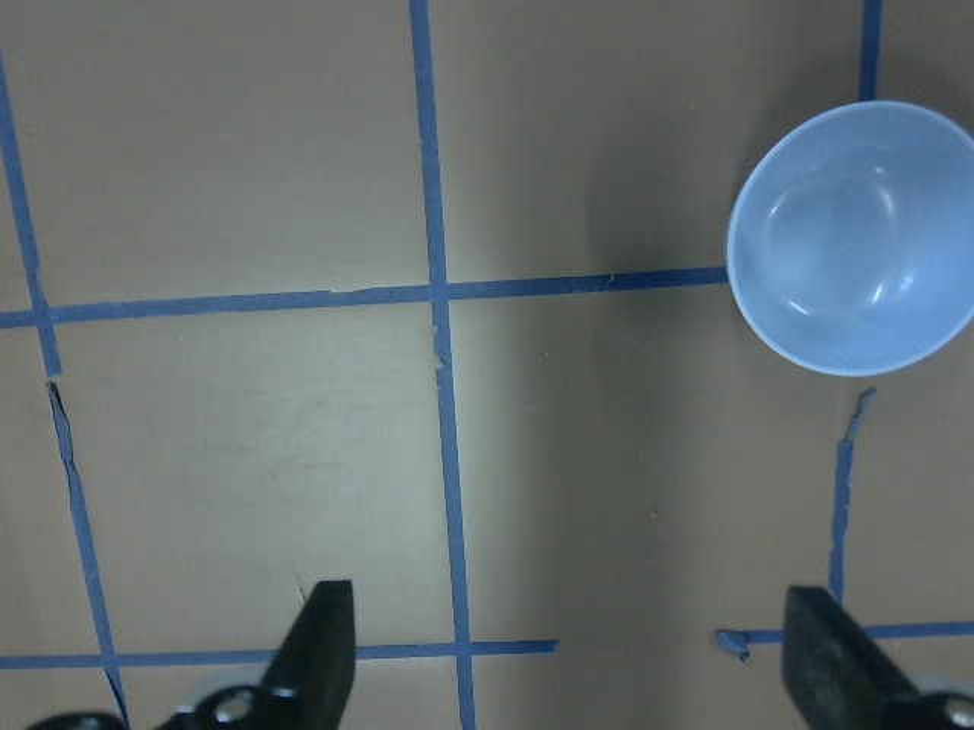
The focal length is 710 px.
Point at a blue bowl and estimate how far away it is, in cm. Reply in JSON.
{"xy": [849, 231], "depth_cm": 39.7}
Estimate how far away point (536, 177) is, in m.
0.399
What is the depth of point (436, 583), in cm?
45.9
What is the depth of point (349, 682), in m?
0.143
